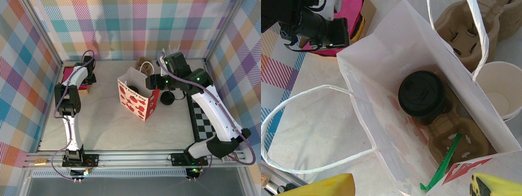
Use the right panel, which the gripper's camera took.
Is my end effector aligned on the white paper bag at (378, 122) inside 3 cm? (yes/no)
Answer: no
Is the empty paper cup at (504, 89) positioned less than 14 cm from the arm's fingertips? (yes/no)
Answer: no
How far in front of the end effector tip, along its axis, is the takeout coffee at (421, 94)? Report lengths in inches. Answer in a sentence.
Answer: The forward distance from the fingertips along the gripper's axis to the takeout coffee at (421, 94) is 9.3 in.
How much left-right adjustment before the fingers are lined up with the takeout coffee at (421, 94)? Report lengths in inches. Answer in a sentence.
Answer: The lateral shift required before the jaws line up with the takeout coffee at (421, 94) is 0.8 in right.
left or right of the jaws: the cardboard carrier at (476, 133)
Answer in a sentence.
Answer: In the photo, the cardboard carrier at (476, 133) is found to the right of the gripper.
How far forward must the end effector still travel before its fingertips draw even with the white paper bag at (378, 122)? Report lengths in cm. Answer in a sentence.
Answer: In the pointing direction, the distance still to close between the jaws and the white paper bag at (378, 122) is 14.7 cm.
